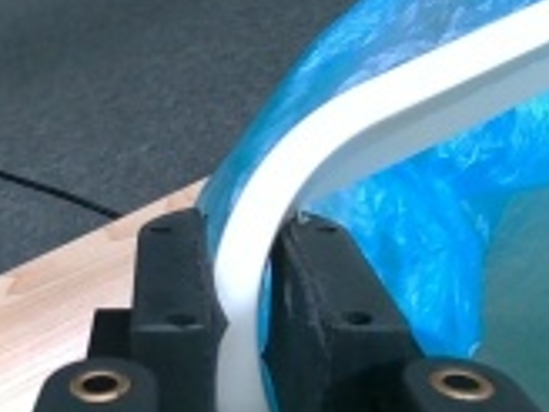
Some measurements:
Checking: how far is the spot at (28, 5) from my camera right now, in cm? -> 145 centimetres
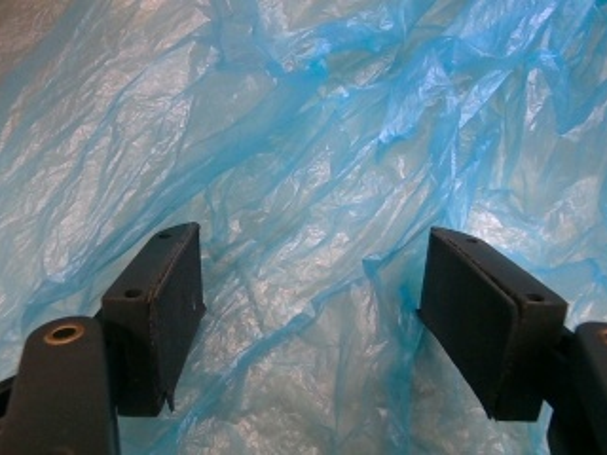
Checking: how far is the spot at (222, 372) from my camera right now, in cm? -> 10 centimetres
